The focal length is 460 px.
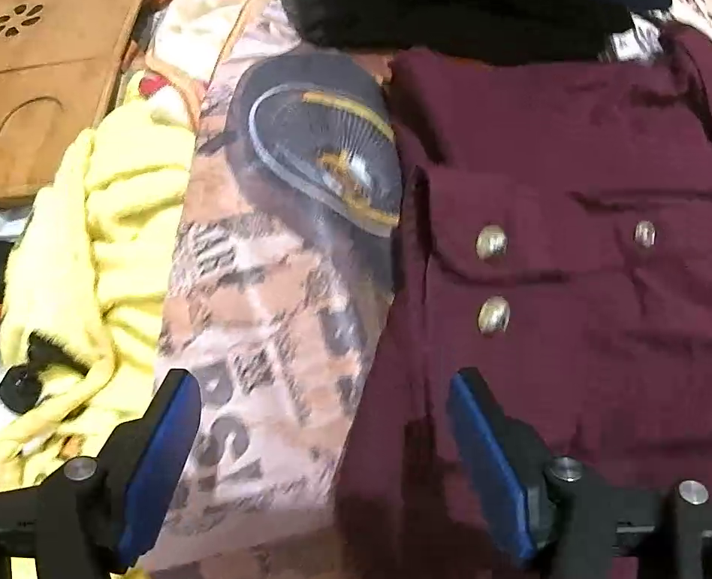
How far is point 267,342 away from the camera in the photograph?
0.185 m

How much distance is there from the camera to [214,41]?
283 mm

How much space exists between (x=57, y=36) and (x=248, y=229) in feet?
1.246

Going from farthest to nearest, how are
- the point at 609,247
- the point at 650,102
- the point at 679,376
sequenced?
the point at 650,102
the point at 609,247
the point at 679,376

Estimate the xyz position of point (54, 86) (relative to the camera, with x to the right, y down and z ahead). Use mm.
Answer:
(-276, -183, 328)

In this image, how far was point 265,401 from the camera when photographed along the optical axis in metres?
0.182

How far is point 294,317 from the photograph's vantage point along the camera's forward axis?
185mm

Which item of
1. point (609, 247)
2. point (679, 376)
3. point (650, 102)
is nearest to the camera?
point (679, 376)

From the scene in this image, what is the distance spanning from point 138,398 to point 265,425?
7.9cm

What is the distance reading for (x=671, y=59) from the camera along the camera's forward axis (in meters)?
0.234

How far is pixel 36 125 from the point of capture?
1.019ft

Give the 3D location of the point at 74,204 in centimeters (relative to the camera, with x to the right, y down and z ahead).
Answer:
(-14.5, -4.2, 20.4)

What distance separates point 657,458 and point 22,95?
517mm

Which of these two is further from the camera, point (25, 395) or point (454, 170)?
point (25, 395)

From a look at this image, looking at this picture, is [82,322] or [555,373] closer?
[555,373]

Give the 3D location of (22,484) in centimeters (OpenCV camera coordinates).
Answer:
(-19.1, 11.9, 20.0)

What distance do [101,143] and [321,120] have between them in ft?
0.400

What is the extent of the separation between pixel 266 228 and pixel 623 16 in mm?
270

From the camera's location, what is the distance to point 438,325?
174 mm

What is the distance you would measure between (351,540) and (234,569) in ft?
0.172

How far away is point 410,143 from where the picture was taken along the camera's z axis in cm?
21.3

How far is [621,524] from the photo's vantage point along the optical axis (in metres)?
0.064
